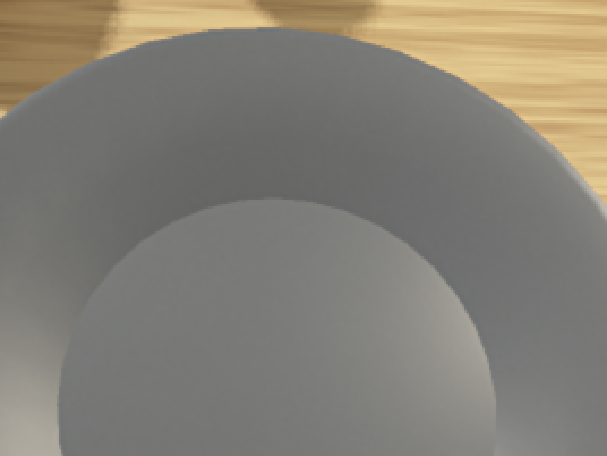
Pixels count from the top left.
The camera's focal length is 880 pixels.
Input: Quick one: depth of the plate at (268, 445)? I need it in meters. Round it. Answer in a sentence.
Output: In camera coordinates, the plate at (268, 445) has a depth of 0.20 meters.
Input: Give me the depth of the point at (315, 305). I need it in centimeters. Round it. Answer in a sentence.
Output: The point at (315, 305) lies at roughly 21 centimeters from the camera.
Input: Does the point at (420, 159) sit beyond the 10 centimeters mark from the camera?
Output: yes
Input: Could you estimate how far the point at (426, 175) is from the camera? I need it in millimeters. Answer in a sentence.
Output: From the lens, the point at (426, 175) is about 222 millimeters away.
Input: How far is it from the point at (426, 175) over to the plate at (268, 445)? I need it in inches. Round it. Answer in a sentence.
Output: From the point at (426, 175) to the plate at (268, 445) it is 3 inches.
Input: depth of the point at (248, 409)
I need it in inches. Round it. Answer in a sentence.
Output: In this image, the depth of the point at (248, 409) is roughly 8 inches.
